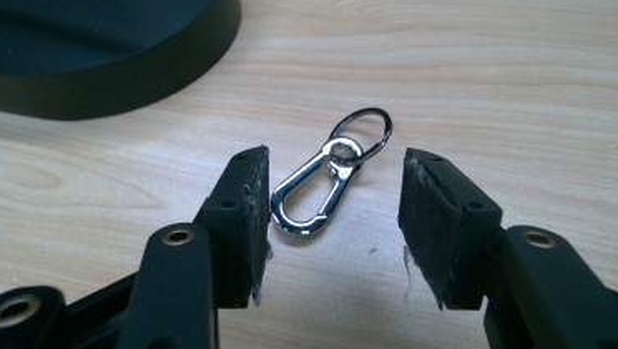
depth reading for the spot at <150, 298> - 5.5 centimeters
depth reading for the spot at <266, 341> - 12.0 centimeters
depth reading for the spot at <313, 344> - 11.9 centimeters
depth reading for the spot at <95, 324> - 6.4 centimeters
